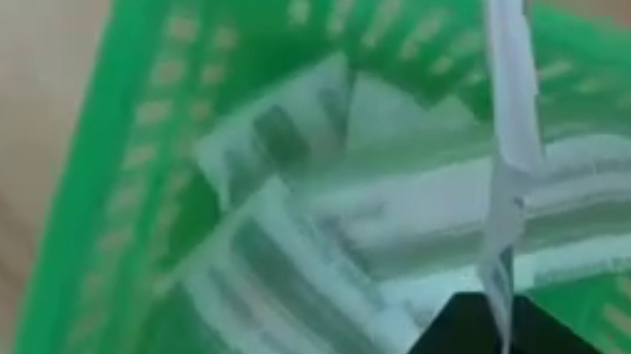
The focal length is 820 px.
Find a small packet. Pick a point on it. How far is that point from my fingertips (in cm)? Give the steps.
Where the fingertips would meet: pixel (513, 322), depth: about 10.9 cm
Small packet: pixel (283, 130), depth: about 14.7 cm
Ahead = object depth - fingertip depth = 14.7 - 10.9 = 3.8 cm
Right of the fingertips: about -3.8 cm
Down from the fingertips: about -2.8 cm
Total distance = sqrt(ahead^2 + right^2 + down^2) = sqrt(3.8^2 + (-3.8)^2 + (-2.8)^2) = 6.1 cm
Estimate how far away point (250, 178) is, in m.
0.145
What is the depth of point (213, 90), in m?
0.151
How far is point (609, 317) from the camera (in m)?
0.153
